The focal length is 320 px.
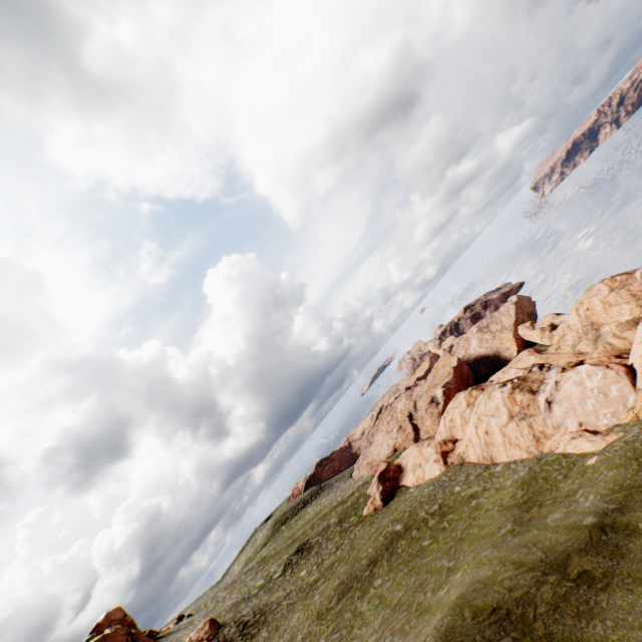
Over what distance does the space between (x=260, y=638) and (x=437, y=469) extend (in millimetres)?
25794

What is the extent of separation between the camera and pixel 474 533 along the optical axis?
23.0 m

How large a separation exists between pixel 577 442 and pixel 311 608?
2673 cm

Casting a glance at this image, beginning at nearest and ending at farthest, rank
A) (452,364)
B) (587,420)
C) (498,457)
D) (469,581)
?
(469,581)
(587,420)
(498,457)
(452,364)

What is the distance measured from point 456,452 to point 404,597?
23.7m

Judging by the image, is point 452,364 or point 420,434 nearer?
point 420,434

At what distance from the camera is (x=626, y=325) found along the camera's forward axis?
37.6 metres

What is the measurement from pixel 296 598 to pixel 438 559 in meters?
18.6

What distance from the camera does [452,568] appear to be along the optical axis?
20.4 m

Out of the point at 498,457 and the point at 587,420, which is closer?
the point at 587,420

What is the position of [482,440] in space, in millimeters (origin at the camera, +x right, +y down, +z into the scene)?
(17523, 13047, 34938)

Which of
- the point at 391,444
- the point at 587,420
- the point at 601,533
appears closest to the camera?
the point at 601,533

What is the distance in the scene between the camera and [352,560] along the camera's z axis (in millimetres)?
32781

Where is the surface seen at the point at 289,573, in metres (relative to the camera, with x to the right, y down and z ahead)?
(-3.97, 31.73, 40.38)

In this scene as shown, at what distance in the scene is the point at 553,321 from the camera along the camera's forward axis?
6719cm

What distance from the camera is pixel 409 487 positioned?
152 ft

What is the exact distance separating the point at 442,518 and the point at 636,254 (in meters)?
71.0

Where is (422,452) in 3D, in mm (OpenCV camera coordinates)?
(14957, 19378, 47156)

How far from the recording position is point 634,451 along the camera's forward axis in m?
19.5

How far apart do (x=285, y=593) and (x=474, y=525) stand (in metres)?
24.1

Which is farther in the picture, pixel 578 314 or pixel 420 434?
pixel 420 434

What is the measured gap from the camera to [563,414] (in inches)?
1100

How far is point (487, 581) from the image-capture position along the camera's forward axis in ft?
48.6
